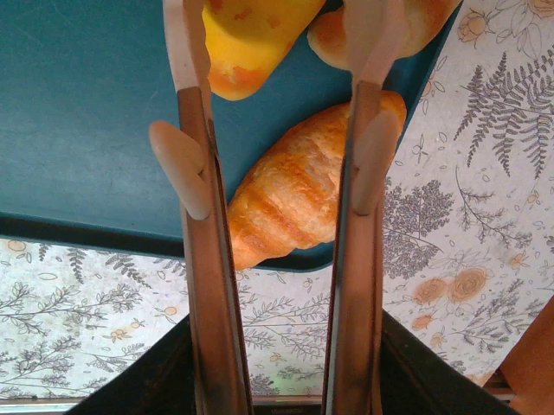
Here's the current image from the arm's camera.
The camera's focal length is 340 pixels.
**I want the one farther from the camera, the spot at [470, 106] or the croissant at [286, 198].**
The spot at [470, 106] is the farther one.

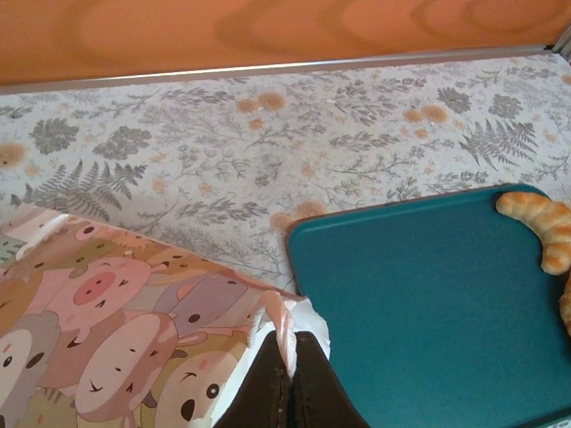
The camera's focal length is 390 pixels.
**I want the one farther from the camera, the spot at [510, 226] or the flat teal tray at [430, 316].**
The spot at [510, 226] is the farther one.

